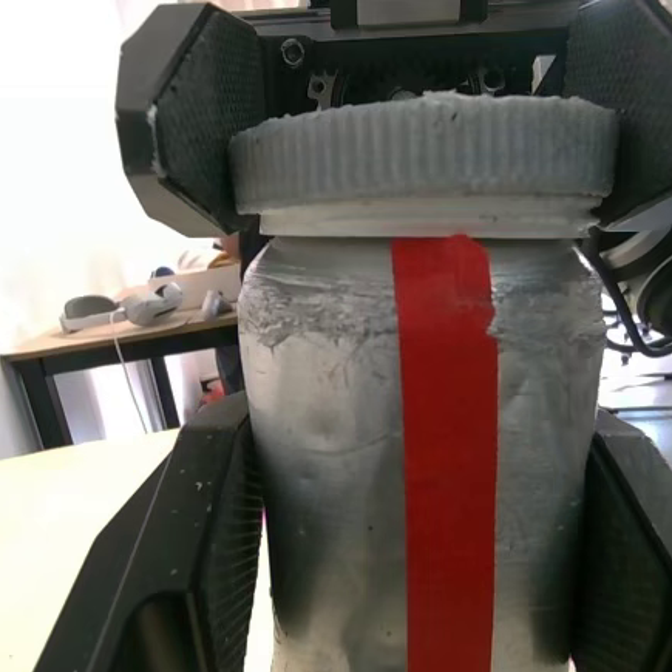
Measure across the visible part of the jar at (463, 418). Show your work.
Actual size ≈ 4.2 cm
Endpoints: (251, 418), (593, 418)
Size in the image = 593 − 251 = 342 px
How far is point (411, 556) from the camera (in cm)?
6.9
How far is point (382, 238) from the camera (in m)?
0.07
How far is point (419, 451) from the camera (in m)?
0.07
